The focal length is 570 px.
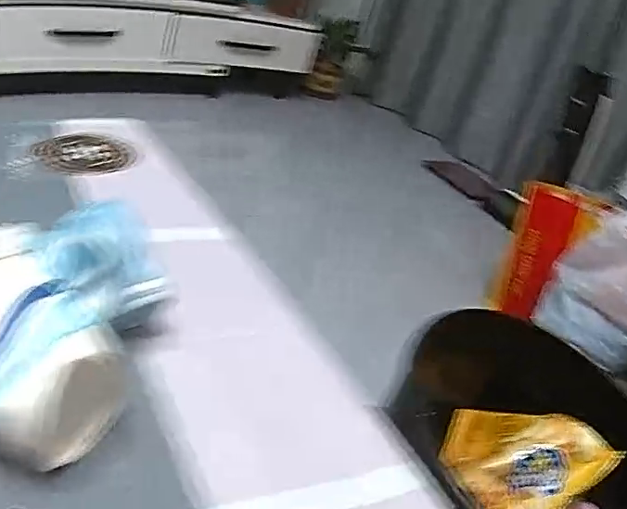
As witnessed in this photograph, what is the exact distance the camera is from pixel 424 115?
8.396ft

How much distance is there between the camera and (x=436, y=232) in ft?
5.353

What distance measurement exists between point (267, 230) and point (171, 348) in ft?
3.431

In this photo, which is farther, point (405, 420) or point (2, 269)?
point (405, 420)

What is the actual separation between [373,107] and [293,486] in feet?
8.609

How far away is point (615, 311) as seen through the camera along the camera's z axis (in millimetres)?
932

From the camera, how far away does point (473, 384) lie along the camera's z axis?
0.416 meters

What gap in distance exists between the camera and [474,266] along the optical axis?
1521mm

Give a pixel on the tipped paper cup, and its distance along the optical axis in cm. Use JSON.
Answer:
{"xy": [36, 377], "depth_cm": 17.7}

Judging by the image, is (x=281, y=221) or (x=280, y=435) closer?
(x=280, y=435)

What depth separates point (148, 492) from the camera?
204 mm

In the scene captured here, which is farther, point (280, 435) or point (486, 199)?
point (486, 199)

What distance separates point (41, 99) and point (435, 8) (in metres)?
1.719

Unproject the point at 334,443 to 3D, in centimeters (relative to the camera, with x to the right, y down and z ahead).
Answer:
(1.1, 8.9, 26.0)

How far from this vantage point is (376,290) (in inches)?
48.94

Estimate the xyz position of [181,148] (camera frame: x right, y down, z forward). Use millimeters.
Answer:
(-366, -309, 1579)

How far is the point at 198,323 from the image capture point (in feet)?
0.994

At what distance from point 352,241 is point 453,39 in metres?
1.442
